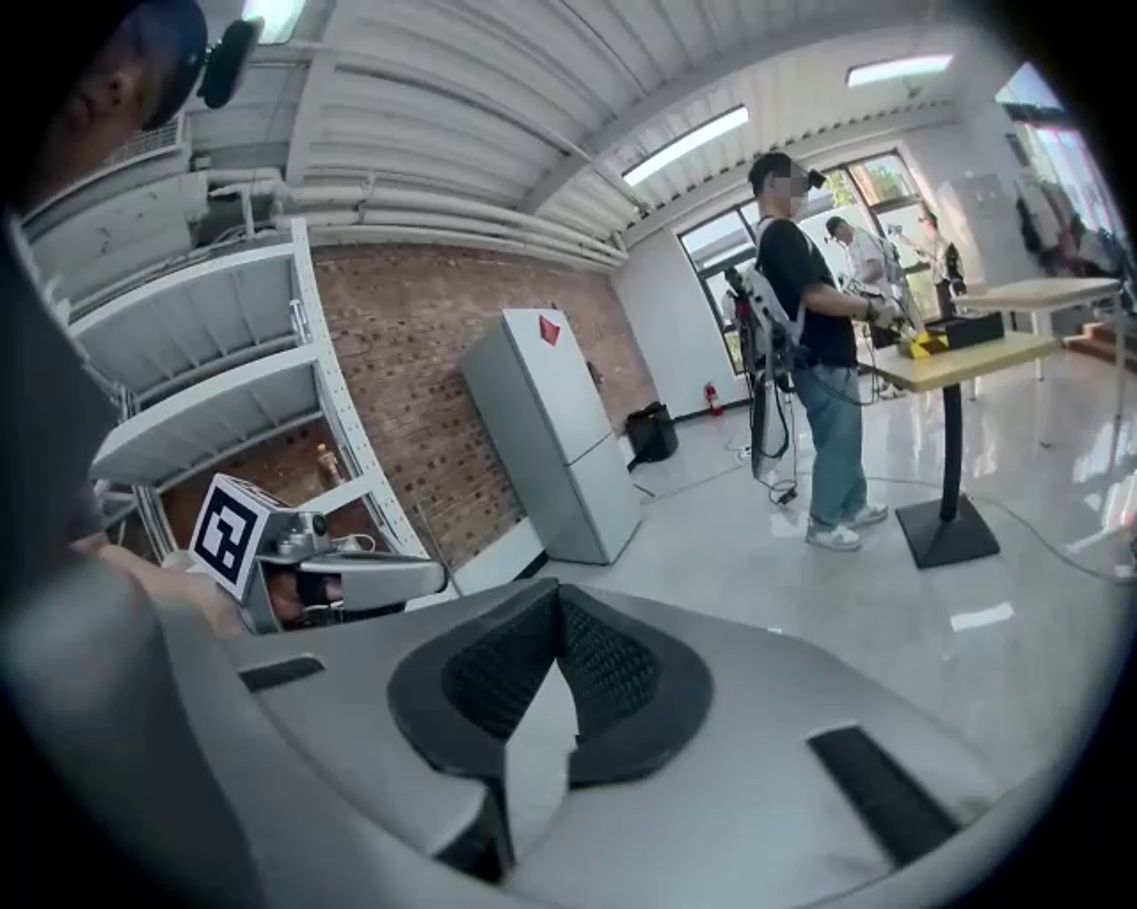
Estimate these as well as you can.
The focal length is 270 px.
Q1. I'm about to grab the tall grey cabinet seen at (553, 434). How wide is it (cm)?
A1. Maybe 69.6 cm.

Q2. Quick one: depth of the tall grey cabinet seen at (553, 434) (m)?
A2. Roughly 1.324 m from the viewpoint.

